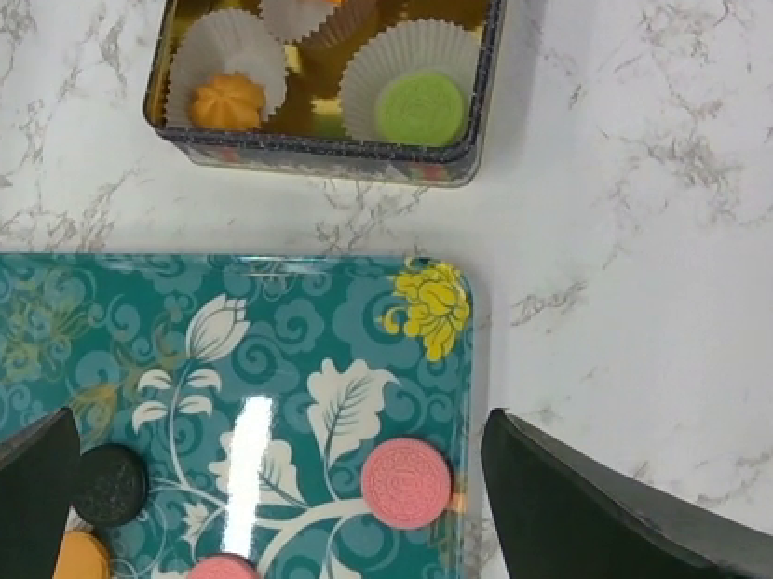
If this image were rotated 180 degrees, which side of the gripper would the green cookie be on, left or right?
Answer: left
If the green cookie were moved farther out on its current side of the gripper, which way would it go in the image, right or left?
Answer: right
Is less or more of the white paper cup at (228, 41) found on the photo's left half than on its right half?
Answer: more
